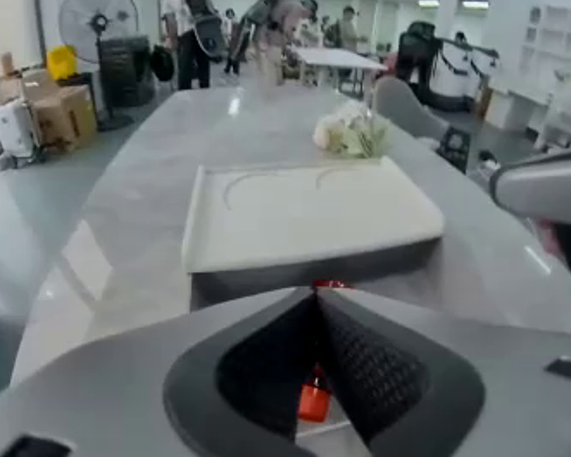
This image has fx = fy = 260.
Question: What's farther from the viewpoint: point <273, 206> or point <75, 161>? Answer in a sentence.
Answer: Point <75, 161> is more distant.

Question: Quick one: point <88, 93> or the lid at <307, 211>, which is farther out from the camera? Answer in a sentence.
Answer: It's point <88, 93>.

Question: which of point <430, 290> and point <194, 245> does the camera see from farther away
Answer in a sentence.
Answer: Point <430, 290> is deeper.

